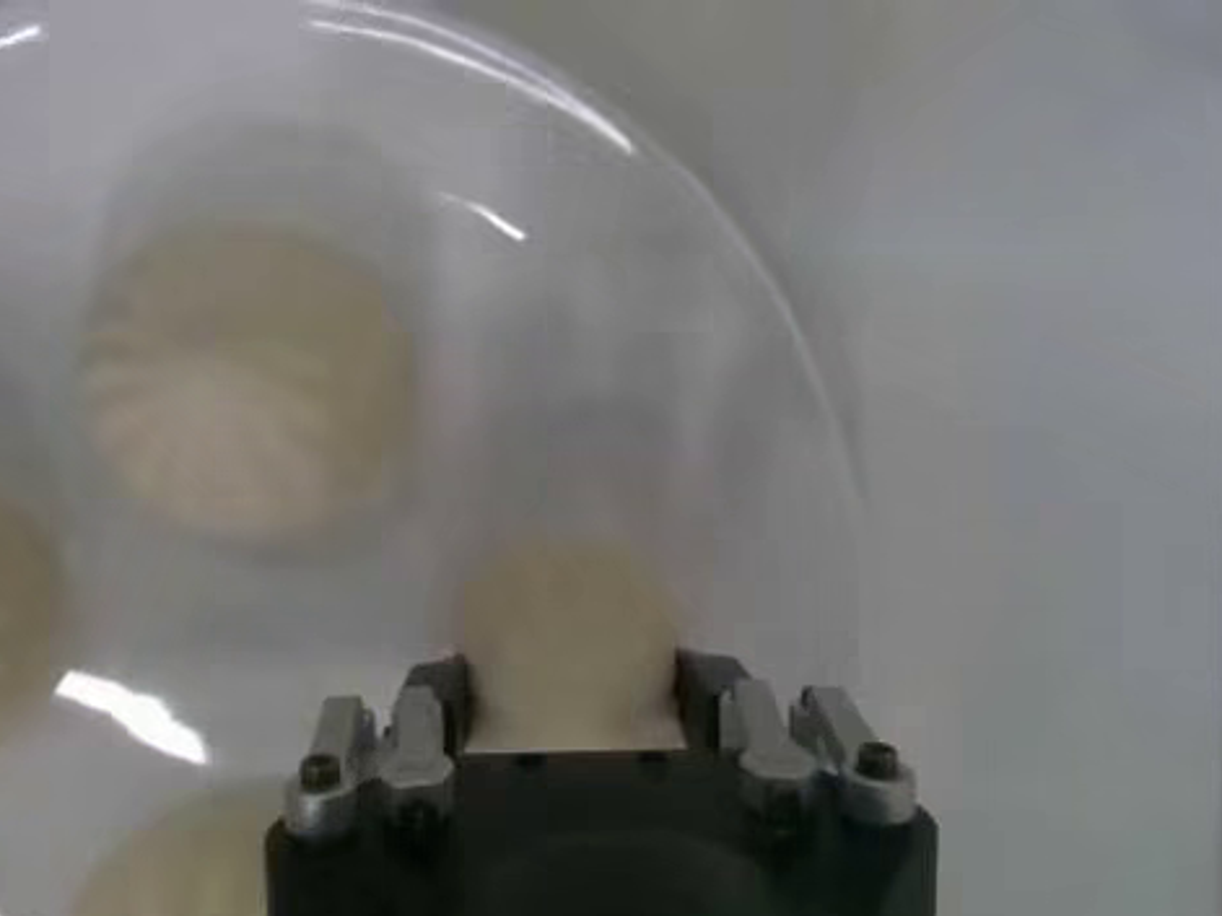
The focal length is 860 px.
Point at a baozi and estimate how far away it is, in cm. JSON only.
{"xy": [559, 621], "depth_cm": 22.8}
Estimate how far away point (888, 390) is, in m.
0.27
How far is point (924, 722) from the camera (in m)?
0.28
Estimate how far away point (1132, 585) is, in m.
0.29
